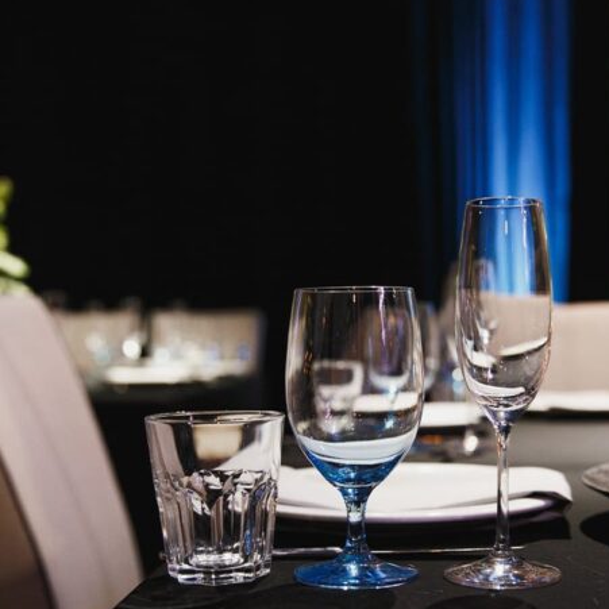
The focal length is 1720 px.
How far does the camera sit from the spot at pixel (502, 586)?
Maybe 92.5 cm.
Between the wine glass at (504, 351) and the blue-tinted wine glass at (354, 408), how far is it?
roughly 9.2 cm
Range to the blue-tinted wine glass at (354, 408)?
96.2 cm, roughly.
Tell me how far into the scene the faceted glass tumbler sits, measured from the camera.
Maybe 95.6 cm.
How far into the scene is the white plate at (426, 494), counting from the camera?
I'd estimate 113.8 cm.
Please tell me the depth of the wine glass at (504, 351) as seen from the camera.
97.7 cm from the camera.
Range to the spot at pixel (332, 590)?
Maybe 92.5 cm.
